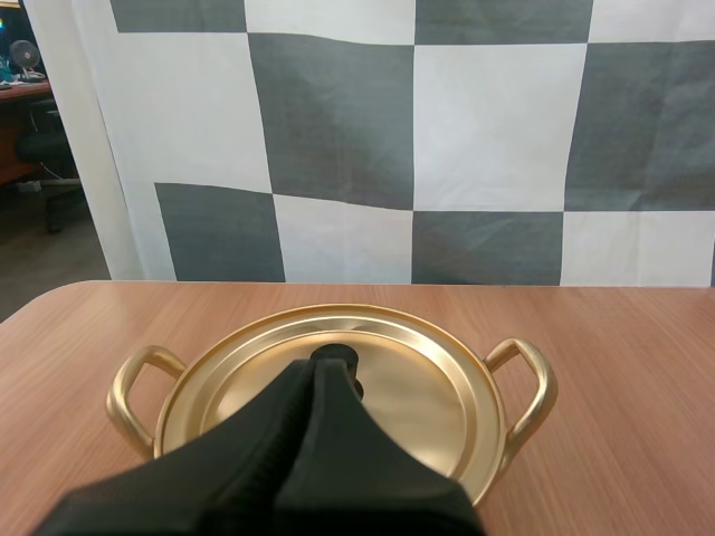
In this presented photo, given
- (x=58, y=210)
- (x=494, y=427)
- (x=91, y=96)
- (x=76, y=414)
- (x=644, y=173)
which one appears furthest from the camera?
(x=58, y=210)

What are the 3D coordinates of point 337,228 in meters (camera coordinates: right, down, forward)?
(-0.029, -0.041, 0.467)

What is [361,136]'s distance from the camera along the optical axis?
0.43 meters

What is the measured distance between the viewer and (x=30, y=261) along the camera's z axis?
213.5 cm

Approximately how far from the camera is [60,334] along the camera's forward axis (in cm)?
40.2

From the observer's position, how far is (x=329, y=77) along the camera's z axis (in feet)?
1.36

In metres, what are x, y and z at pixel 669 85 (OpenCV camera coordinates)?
(0.279, -0.167, 0.394)

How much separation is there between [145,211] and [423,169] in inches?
13.23

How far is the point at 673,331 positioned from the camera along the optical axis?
1.272 ft

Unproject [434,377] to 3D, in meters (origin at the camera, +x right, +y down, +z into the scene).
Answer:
(0.039, 0.063, 0.248)

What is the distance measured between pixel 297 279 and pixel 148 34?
0.958 feet

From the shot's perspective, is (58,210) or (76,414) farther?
(58,210)

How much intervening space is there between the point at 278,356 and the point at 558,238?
320 mm

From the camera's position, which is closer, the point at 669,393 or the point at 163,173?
the point at 669,393

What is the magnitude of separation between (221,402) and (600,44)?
427 mm

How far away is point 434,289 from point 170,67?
35.2 cm

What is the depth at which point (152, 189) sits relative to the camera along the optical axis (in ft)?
1.65

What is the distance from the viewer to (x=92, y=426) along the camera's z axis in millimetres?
305

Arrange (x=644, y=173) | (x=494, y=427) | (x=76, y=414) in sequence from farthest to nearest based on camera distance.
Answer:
(x=644, y=173)
(x=76, y=414)
(x=494, y=427)

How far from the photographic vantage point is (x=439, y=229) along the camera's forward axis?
1.478 feet

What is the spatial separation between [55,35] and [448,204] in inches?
16.89

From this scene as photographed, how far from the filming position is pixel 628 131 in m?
0.41

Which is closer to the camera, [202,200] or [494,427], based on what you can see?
[494,427]
